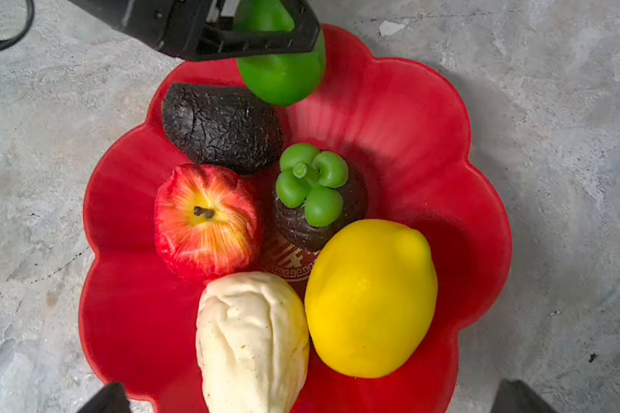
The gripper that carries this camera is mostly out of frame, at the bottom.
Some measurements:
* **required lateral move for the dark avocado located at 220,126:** left
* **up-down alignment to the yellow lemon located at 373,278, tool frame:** down 46mm
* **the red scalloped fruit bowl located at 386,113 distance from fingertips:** 213mm
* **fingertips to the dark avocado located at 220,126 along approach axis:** 183mm
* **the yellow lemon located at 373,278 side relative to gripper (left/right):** right
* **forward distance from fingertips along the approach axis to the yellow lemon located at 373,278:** 92mm
